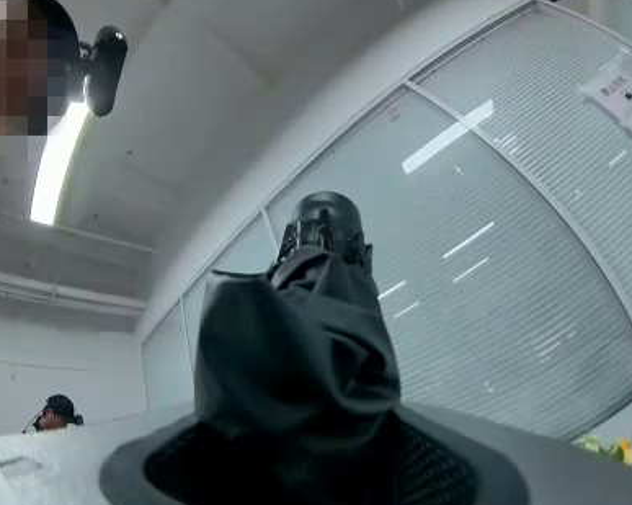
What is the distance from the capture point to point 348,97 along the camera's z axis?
1448 mm

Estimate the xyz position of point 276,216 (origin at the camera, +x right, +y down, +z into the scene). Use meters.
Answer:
(-0.239, -0.223, 1.506)

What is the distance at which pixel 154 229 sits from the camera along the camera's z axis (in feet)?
8.95

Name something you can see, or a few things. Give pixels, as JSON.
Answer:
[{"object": "umbrella", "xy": [293, 401]}]

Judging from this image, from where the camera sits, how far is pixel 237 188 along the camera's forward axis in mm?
1878

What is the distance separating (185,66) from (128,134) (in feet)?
2.71

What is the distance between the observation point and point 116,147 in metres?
1.93

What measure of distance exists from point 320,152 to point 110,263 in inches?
119.17

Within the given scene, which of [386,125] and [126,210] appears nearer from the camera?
[386,125]

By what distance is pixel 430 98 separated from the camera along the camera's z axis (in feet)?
3.61

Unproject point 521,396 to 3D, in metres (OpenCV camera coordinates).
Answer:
(0.665, 0.439, 0.576)

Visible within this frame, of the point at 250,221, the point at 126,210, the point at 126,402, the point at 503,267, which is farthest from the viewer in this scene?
the point at 126,210

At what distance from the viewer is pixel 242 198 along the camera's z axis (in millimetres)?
1789

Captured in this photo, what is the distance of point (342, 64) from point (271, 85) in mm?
781

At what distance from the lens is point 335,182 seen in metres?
1.31

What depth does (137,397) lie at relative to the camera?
2.00m

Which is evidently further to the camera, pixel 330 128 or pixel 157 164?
pixel 157 164

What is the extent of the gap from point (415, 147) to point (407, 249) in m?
0.50
